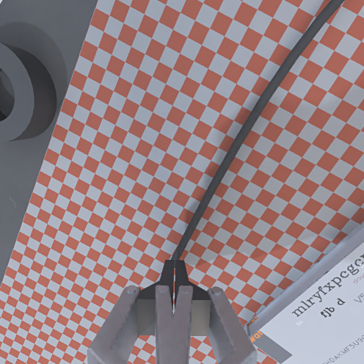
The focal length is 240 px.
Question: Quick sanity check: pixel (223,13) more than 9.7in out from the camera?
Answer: no

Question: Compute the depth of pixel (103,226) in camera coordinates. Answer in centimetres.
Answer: 16

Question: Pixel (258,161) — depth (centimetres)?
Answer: 14

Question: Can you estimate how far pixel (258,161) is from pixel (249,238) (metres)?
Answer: 0.05

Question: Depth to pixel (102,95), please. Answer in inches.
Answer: 5

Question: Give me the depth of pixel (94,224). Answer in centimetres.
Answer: 16

